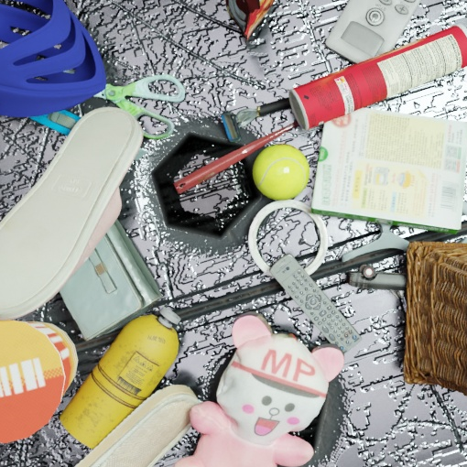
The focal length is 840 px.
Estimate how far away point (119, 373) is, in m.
0.91
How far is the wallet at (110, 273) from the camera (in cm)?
96.6
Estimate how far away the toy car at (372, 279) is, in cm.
96.5
